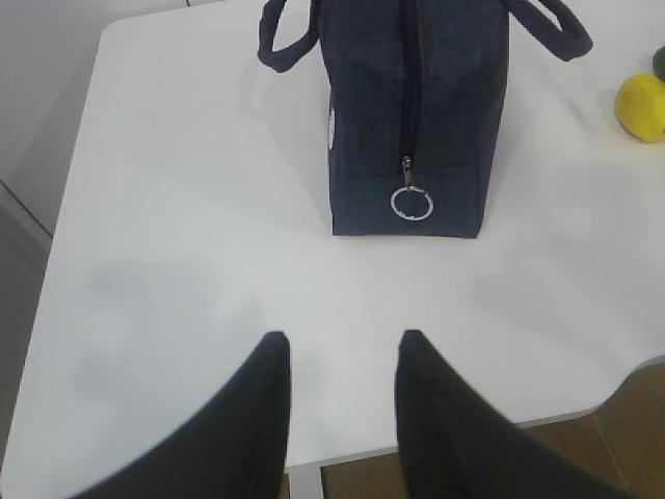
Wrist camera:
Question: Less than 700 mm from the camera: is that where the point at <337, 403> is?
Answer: Yep.

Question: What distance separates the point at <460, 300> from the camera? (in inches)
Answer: 14.7 in.

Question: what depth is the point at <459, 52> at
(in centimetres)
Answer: 29.1 cm.

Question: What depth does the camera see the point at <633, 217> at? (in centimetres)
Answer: 40.2 cm.

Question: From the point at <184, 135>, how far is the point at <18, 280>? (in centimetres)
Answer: 49.0 cm.

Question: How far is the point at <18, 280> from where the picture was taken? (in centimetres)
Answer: 81.3 cm.

